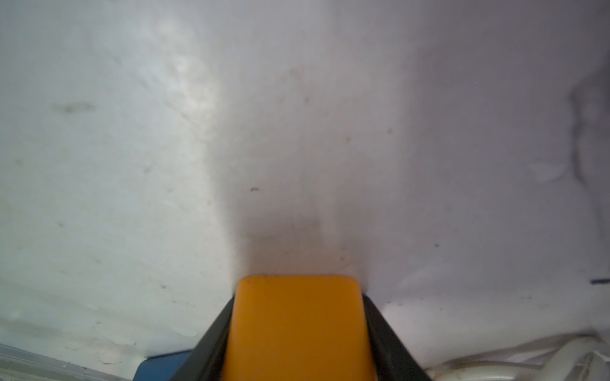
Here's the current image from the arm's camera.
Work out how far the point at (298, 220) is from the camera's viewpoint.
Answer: 62mm
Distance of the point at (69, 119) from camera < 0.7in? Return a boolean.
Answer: false
